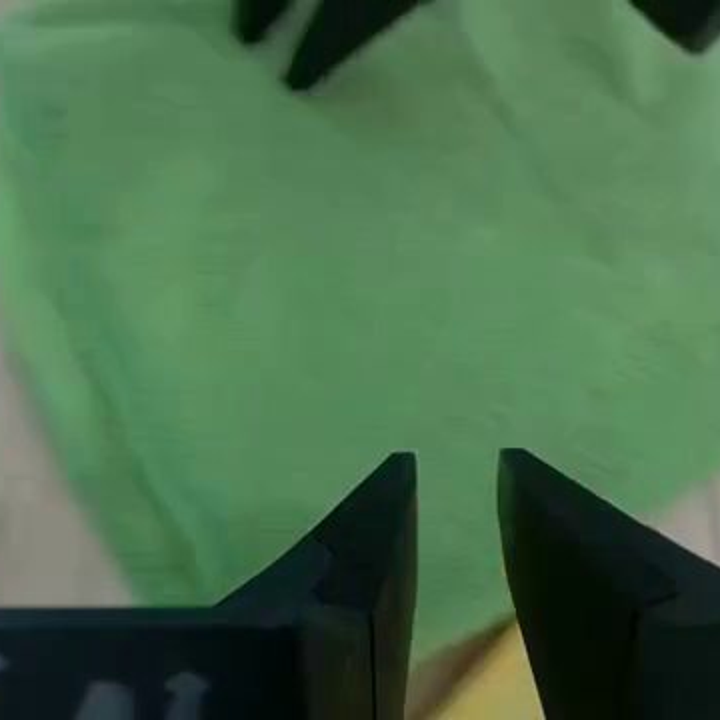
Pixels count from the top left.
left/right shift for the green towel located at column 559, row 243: Right 4 centimetres
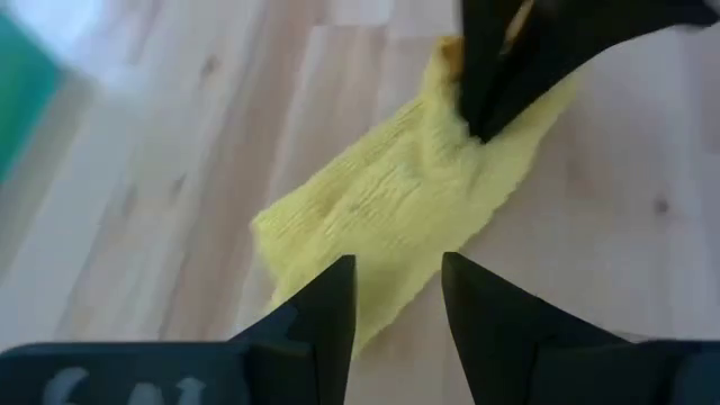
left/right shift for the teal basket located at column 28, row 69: Left 21 centimetres
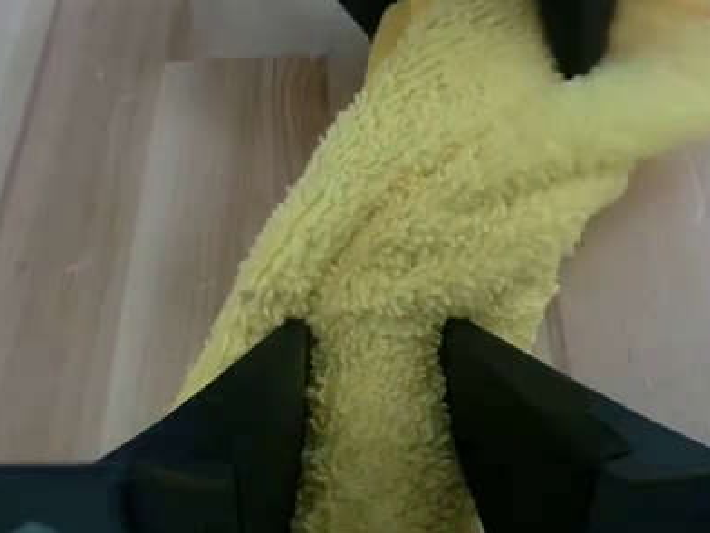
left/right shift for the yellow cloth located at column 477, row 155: Right 2 centimetres
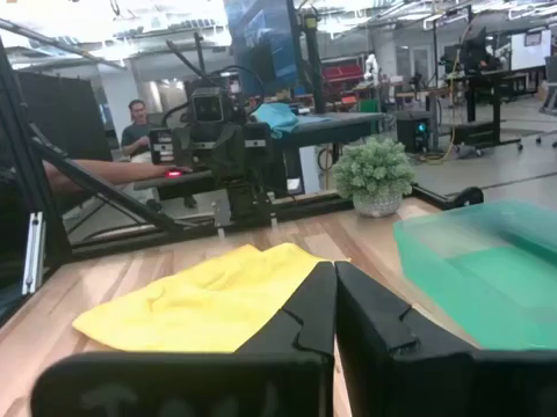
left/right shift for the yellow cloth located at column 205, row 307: Left 12 centimetres
